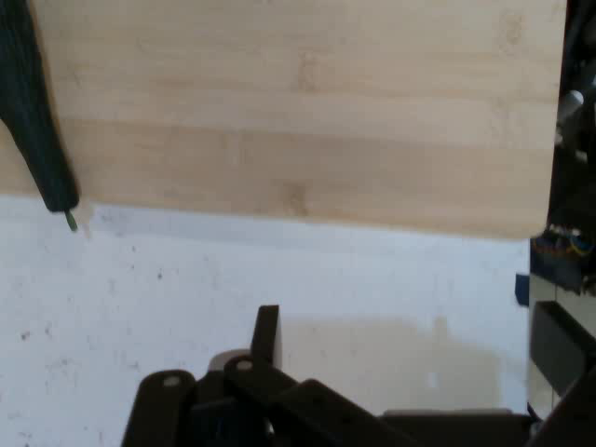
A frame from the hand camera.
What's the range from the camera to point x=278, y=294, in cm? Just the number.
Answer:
38
